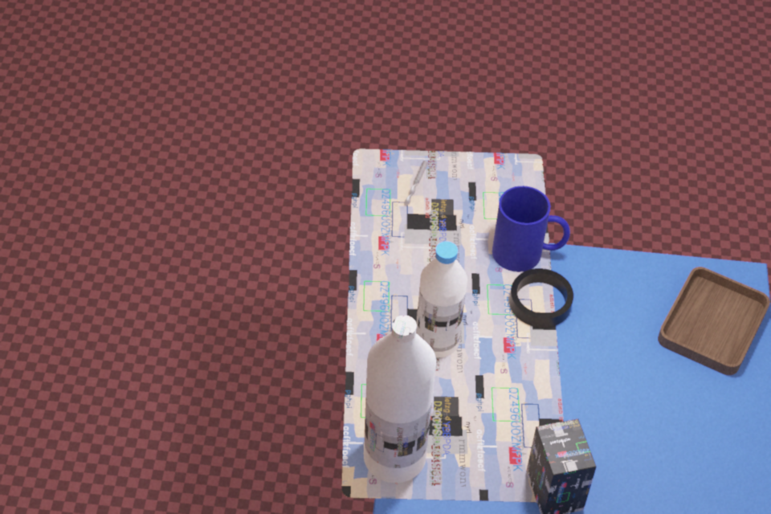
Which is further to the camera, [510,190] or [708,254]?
[708,254]

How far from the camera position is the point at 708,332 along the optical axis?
210.5 cm

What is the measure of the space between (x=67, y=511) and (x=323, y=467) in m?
0.55

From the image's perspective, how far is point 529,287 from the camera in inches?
84.67

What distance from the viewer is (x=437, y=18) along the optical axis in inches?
154.90

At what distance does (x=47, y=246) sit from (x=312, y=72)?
87.9 cm

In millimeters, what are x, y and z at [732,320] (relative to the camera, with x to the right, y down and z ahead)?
(528, 96, 2121)

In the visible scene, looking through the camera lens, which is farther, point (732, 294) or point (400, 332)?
point (732, 294)

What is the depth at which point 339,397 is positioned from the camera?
3134 millimetres

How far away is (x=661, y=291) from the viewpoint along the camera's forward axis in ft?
7.07

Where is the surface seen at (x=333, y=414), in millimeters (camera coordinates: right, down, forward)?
(-115, 349, 3107)

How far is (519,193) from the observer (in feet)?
7.01

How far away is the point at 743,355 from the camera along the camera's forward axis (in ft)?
6.75

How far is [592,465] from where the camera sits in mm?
1821

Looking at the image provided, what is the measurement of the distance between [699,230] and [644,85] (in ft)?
1.69

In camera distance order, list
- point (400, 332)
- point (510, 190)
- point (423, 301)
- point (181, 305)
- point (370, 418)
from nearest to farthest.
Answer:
1. point (400, 332)
2. point (370, 418)
3. point (423, 301)
4. point (510, 190)
5. point (181, 305)

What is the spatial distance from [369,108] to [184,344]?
0.88m
